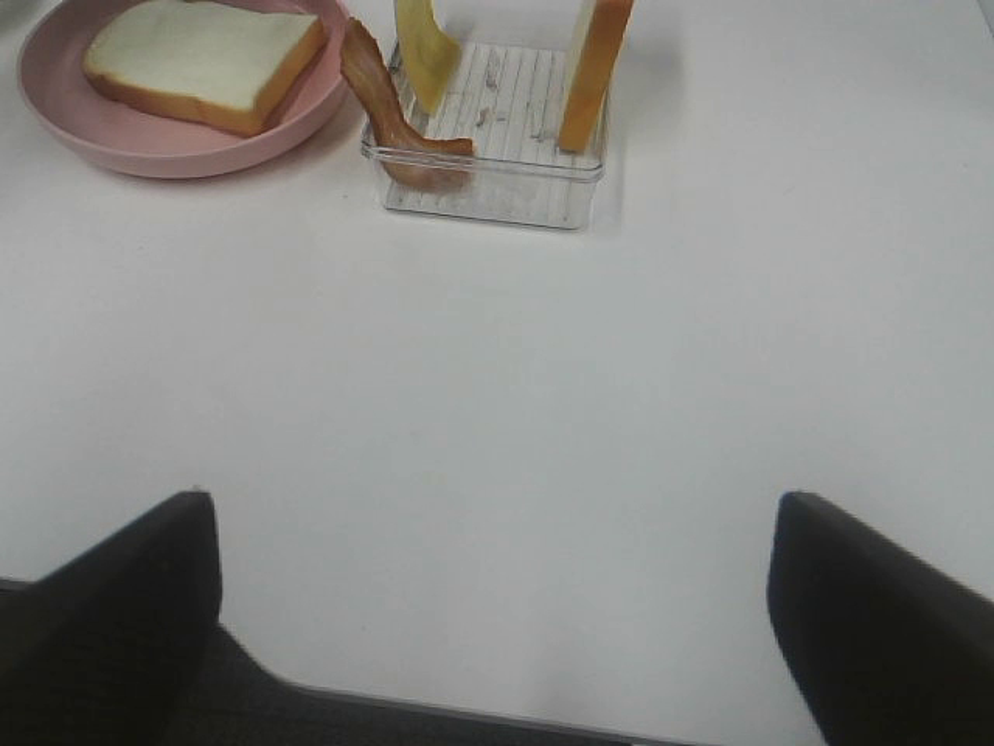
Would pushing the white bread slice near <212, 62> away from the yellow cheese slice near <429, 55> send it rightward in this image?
no

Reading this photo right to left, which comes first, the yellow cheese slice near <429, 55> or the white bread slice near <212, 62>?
the yellow cheese slice

